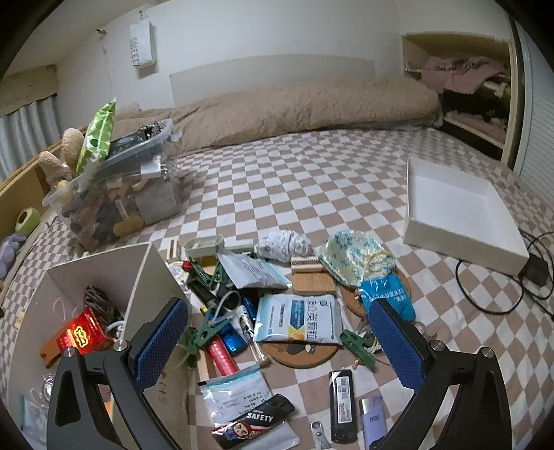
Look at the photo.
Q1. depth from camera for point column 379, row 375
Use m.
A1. Looks like 0.165 meters.

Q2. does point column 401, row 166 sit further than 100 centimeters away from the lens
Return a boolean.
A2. false

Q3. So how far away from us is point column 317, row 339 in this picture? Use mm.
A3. Its depth is about 199 millimeters.

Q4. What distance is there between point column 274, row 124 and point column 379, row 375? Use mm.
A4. The distance is about 853 millimeters.

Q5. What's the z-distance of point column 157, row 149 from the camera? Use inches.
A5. I'd estimate 15.3 inches.

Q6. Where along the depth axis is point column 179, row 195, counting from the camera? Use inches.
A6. I'd estimate 20.2 inches.

